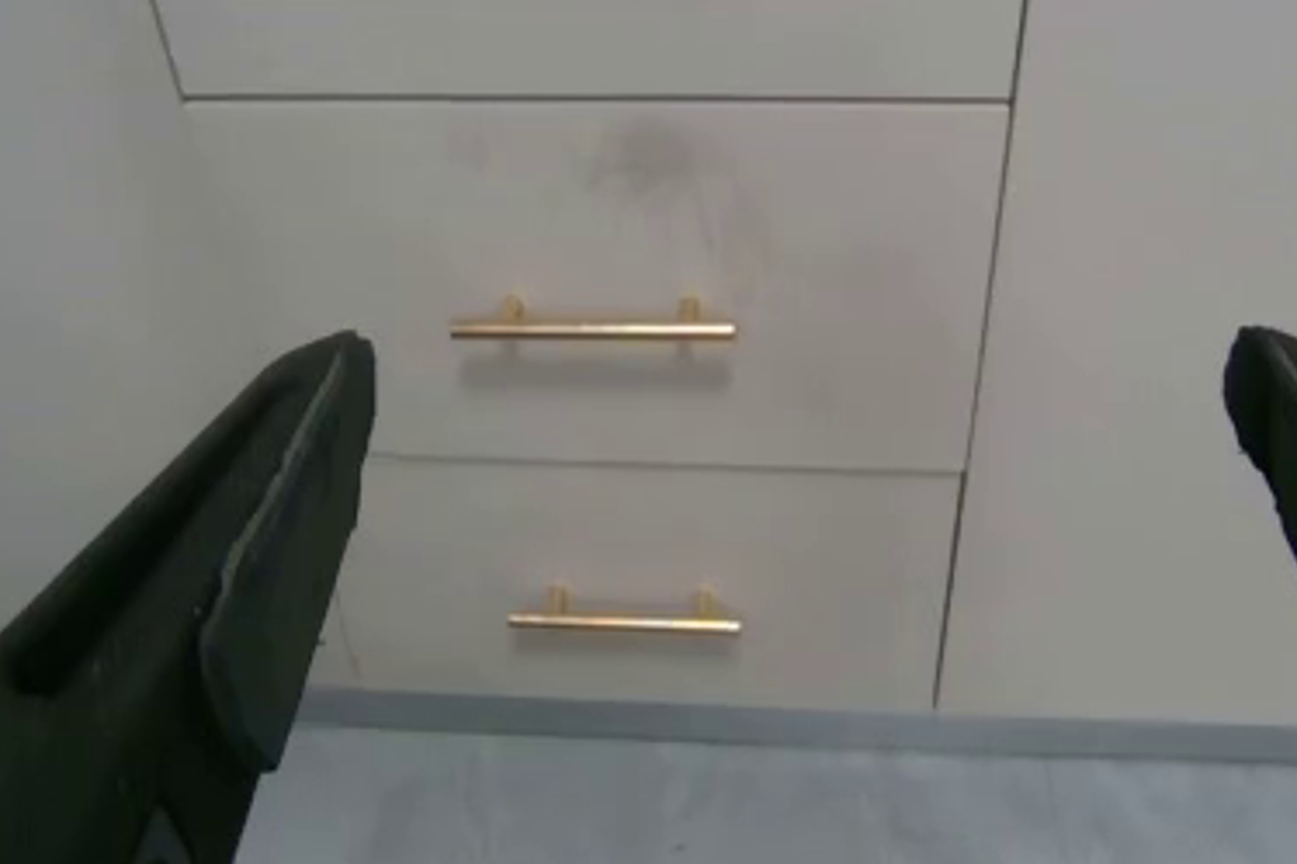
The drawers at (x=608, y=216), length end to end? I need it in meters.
The true length of the drawers at (x=608, y=216), not its pixel size, is 0.382 m.
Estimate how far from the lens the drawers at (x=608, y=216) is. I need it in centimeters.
The drawers at (x=608, y=216) is at a depth of 58.7 cm.
